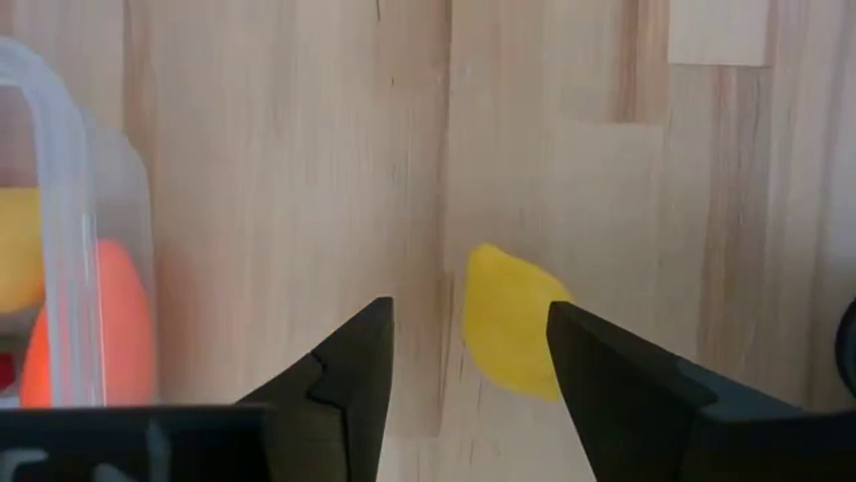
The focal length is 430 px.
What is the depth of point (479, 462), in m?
0.184
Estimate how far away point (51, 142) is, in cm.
12.8
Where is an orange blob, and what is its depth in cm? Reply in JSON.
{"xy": [126, 319], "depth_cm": 16.4}
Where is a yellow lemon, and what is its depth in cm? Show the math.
Pixel: (503, 313)
Edge pixels: (506, 388), (521, 260)
Size in the image = sqrt((521 - 506)^2 + (388 - 260)^2) = 129 px
Real size: about 5.0 cm
Distance from the camera = focal length * real size / size in the image = 430 * 5.0 / 129 = 16.7 cm
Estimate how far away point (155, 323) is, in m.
0.183
